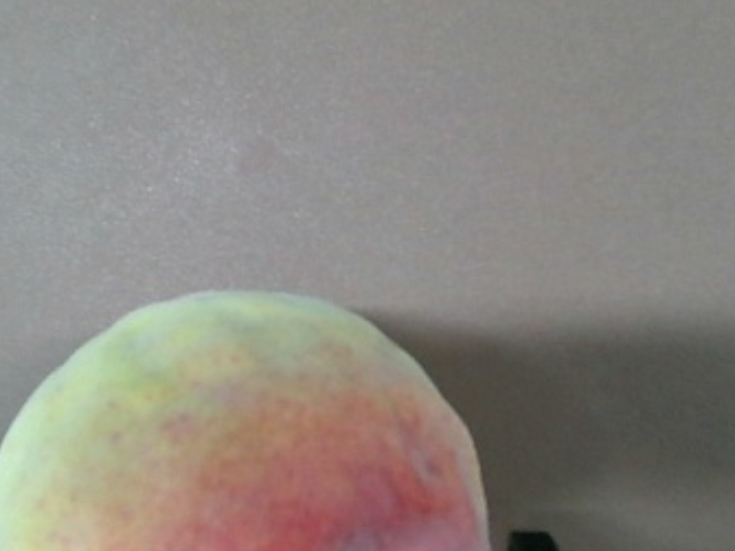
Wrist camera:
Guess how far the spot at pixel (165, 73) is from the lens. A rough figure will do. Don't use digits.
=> Eighteen centimetres.
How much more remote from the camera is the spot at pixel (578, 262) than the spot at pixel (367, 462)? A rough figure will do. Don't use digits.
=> Five centimetres.
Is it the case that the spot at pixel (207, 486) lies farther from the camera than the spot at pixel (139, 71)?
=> No.
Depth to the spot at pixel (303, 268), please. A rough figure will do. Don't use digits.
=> Eighteen centimetres.
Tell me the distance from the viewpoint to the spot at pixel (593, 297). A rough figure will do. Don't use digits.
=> Seventeen centimetres.
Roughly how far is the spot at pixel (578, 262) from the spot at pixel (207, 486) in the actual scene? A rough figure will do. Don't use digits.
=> Nine centimetres.
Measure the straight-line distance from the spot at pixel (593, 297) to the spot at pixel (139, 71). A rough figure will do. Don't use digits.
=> Eleven centimetres.
